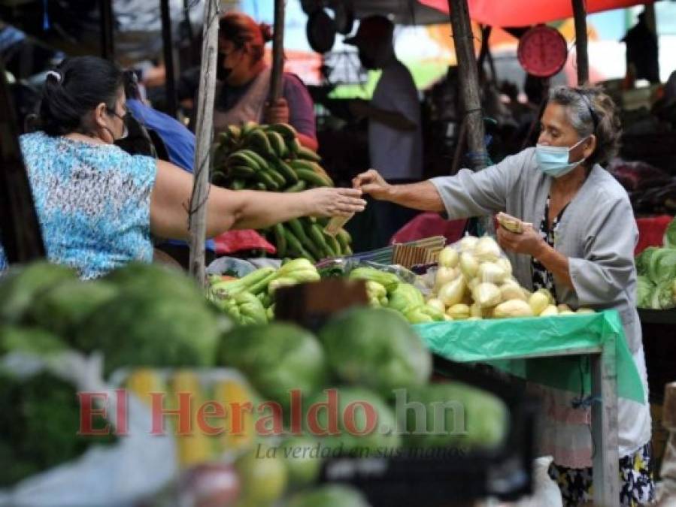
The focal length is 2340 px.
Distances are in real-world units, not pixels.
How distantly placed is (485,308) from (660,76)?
1264 centimetres

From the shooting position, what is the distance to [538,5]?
56.0ft

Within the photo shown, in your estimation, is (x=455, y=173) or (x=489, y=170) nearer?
(x=489, y=170)

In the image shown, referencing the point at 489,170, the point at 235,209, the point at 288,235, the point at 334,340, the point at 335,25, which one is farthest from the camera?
the point at 335,25

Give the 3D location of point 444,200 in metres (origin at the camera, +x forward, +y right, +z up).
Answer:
(8.77, 0.40, 0.20)

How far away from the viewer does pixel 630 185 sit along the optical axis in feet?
52.1

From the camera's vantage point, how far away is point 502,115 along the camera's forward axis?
66.5ft

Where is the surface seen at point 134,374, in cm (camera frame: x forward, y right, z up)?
(321, -28, -17)

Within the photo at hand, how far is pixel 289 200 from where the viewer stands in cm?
707

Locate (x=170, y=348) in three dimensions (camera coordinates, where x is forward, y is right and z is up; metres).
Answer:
(3.32, -0.24, -0.13)

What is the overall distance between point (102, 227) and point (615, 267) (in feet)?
5.57

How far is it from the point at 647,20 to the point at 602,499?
1261 cm

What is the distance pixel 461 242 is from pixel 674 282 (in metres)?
2.69

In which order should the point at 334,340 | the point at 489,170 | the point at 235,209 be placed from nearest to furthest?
the point at 334,340
the point at 235,209
the point at 489,170

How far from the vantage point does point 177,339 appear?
333 cm

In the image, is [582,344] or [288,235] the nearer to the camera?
[582,344]

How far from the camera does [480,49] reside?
18312 mm

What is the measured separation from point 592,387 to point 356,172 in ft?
33.7

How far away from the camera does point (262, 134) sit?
36.8 ft

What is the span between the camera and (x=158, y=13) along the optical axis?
26531 millimetres

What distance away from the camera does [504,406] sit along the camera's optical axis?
364 cm

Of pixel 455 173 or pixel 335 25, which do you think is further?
pixel 335 25

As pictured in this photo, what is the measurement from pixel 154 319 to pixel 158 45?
24.4m
